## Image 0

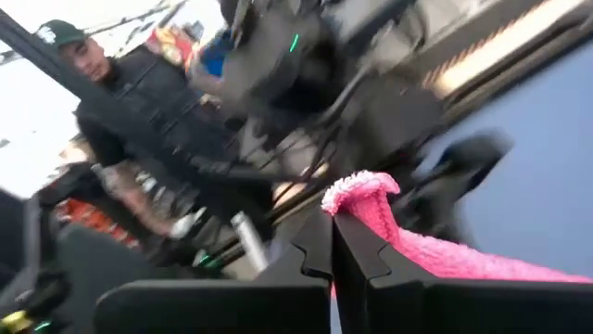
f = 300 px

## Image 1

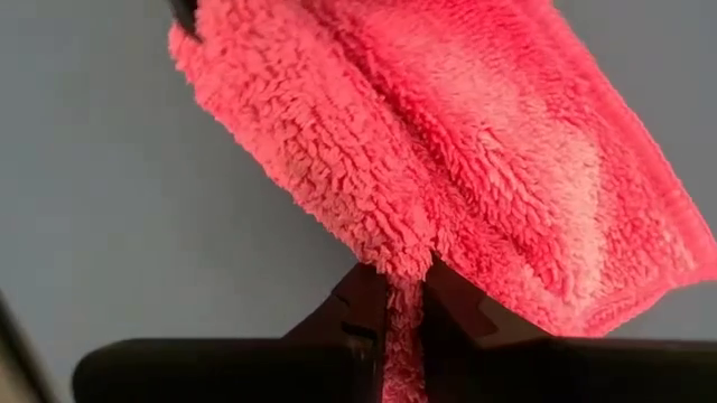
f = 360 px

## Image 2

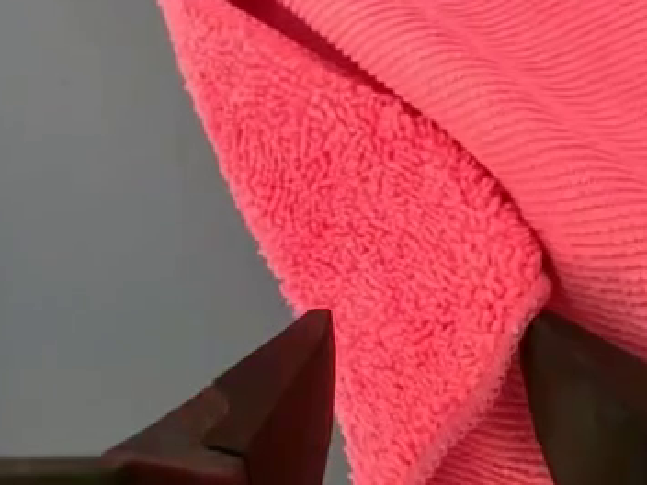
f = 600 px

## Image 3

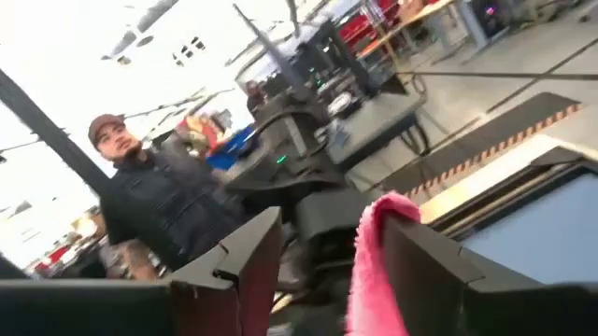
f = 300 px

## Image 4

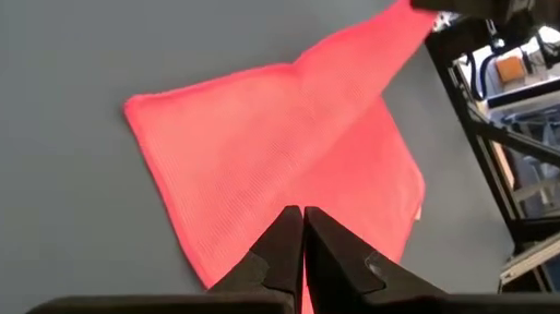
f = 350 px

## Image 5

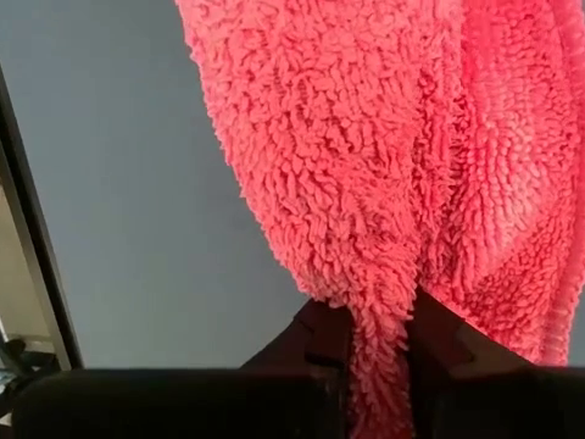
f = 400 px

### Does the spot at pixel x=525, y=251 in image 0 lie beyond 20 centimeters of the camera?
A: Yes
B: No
A

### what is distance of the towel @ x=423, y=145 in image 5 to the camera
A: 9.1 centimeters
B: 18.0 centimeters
A

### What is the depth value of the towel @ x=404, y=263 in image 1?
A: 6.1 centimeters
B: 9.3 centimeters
B

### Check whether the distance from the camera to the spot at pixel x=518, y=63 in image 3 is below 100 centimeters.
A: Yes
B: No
B

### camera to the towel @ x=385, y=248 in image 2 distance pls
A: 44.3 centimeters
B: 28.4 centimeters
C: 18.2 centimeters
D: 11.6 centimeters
D

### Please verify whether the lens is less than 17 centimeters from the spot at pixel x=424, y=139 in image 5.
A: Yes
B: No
A

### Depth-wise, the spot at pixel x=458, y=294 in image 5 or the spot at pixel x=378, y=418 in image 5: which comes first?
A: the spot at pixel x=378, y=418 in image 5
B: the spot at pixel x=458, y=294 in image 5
A

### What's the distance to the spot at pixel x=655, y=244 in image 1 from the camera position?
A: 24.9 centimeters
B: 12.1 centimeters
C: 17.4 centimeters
B

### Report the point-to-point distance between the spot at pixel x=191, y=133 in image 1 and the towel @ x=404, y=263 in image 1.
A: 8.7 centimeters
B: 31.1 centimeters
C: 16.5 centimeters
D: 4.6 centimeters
A

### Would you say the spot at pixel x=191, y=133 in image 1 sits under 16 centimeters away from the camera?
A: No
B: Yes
B

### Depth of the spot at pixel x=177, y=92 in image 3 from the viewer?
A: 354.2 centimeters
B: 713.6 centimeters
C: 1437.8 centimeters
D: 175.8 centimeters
A

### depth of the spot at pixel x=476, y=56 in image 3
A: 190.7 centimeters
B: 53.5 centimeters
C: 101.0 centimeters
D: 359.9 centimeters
D

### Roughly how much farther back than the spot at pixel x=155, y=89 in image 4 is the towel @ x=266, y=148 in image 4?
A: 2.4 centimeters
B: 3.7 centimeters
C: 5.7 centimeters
C

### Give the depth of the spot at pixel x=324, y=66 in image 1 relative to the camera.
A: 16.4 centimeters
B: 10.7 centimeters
B

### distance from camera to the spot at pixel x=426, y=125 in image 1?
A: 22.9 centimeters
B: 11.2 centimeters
B

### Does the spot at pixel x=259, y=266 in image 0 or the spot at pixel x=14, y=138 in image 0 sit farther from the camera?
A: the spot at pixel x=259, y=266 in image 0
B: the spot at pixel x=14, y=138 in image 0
B

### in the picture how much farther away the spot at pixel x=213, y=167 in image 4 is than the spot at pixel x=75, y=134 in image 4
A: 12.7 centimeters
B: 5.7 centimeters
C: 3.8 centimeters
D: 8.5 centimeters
B

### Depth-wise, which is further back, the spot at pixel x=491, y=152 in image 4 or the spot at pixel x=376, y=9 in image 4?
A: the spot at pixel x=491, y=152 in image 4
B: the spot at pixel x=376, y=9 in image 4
A

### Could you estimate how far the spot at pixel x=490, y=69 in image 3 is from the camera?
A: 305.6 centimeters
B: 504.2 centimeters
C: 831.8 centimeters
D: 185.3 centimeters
A

